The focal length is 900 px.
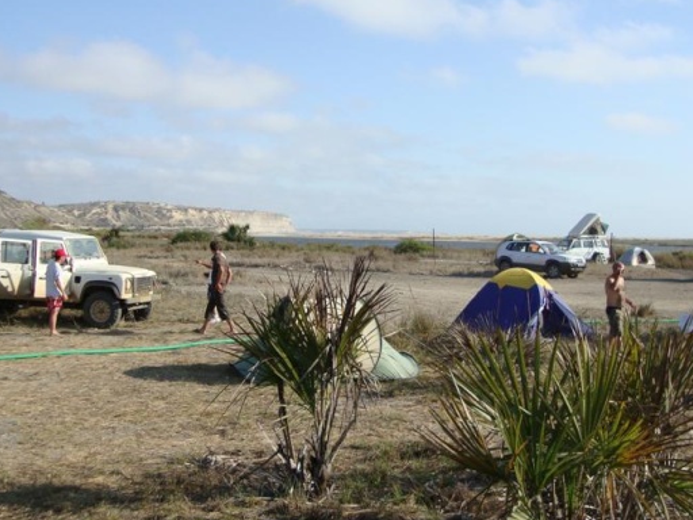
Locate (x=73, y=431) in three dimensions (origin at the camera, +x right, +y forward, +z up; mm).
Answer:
(-2642, 8669, -1660)

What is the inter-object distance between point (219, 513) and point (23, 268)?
11.2 metres

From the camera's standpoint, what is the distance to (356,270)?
6.11m

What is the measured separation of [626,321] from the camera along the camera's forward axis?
5465mm

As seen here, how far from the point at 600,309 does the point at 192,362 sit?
11.1 metres

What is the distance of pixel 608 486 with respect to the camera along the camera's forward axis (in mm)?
4739

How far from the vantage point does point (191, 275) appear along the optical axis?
28.6 metres

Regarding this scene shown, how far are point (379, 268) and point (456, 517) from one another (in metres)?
32.6

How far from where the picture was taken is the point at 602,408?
4718mm

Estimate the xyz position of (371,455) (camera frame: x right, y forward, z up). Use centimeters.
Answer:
(22, 785, -171)

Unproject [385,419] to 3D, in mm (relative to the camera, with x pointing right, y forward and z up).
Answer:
(404, 9399, -1668)

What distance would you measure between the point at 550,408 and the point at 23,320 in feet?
46.4

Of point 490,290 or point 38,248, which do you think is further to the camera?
point 38,248

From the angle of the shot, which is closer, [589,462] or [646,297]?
[589,462]

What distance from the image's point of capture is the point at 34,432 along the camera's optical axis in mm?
8620

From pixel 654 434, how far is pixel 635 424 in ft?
1.10

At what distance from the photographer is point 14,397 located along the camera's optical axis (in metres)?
10.2

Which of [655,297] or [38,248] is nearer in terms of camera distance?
[38,248]

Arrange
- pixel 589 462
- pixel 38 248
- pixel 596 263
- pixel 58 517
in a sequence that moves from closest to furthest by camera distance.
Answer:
pixel 589 462 → pixel 58 517 → pixel 38 248 → pixel 596 263

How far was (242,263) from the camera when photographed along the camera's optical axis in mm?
38286

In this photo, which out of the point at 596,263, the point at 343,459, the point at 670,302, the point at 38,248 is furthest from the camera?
the point at 596,263

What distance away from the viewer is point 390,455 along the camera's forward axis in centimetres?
782

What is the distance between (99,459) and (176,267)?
986 inches
